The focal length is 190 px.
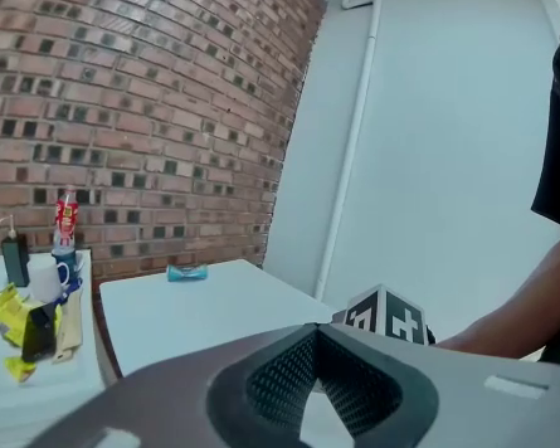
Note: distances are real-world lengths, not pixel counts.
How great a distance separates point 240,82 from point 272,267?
37.70 inches

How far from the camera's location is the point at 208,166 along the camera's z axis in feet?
2.516

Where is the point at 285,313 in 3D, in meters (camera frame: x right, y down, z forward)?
(0.009, 0.279, 0.556)

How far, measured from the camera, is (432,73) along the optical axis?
0.524 meters

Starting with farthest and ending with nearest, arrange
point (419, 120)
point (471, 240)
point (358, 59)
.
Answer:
point (358, 59), point (419, 120), point (471, 240)

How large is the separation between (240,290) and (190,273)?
0.183m

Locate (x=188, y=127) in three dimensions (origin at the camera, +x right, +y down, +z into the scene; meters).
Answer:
(-0.350, -0.355, 0.660)

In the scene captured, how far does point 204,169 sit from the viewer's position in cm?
75.8

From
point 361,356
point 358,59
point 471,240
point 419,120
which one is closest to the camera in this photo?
point 361,356

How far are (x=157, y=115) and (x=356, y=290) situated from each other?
1.030 meters

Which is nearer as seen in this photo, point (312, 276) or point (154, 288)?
point (154, 288)

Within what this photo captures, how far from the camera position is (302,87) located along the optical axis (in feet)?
3.212

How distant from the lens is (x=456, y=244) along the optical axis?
0.503m

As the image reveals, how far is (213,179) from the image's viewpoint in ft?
2.623

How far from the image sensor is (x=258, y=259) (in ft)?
3.682

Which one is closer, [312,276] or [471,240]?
[471,240]

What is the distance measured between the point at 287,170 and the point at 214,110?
0.481 meters

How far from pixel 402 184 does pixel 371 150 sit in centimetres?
20.1

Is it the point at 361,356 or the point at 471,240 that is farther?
the point at 471,240

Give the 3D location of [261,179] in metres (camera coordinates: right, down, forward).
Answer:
(-0.099, -0.229, 0.978)

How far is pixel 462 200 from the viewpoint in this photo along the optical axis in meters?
0.489

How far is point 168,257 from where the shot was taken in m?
0.733

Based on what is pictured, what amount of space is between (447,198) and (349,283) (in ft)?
1.790
